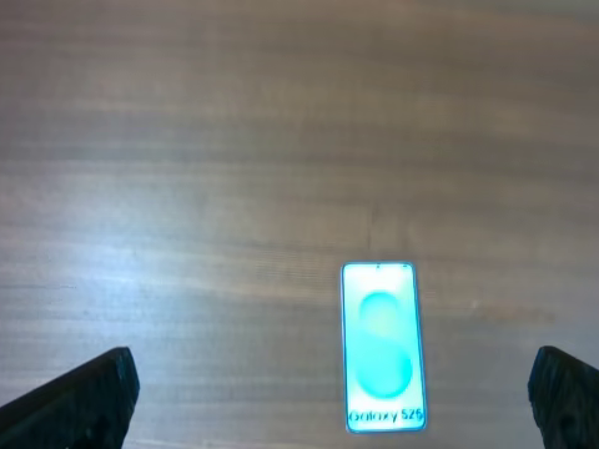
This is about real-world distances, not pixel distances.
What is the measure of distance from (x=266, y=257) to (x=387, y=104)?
8.62 inches

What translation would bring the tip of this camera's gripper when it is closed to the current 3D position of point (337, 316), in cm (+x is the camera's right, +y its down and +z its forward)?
(2.8, 5.1, 28.0)

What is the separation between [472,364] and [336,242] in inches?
6.72

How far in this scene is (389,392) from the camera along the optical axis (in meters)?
0.351

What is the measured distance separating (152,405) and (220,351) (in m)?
0.069

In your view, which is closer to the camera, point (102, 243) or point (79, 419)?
point (79, 419)

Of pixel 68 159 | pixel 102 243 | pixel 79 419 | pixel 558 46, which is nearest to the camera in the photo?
pixel 79 419

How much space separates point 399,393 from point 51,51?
1.665ft

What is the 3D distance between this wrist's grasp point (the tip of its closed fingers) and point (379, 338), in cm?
28.6

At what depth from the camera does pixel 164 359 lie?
363 millimetres

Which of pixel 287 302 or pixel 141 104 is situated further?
pixel 141 104

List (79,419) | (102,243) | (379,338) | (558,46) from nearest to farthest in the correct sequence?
(79,419)
(379,338)
(102,243)
(558,46)

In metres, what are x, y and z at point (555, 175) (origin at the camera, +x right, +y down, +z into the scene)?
(0.283, -0.055, 0.420)

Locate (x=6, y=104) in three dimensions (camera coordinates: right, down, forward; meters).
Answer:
(-0.301, -0.125, 0.445)

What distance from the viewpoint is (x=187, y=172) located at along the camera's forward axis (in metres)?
0.421

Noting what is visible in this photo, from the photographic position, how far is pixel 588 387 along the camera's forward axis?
7.0 cm

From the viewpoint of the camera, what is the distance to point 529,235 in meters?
0.399

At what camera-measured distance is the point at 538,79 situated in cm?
46.1

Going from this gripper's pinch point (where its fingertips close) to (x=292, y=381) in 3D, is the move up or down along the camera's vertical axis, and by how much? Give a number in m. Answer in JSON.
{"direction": "down", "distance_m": 0.104}

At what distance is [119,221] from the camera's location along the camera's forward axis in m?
0.404

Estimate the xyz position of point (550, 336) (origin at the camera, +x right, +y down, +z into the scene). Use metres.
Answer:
(0.242, 0.108, 0.367)

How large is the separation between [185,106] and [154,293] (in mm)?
200

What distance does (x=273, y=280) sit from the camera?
38.6cm

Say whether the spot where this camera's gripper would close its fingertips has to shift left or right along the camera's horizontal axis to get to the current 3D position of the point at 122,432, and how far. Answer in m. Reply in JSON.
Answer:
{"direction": "left", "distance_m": 0.047}

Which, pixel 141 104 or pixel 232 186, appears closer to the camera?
pixel 232 186

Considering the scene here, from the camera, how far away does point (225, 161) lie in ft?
1.394

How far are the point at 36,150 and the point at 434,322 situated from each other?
42.8cm
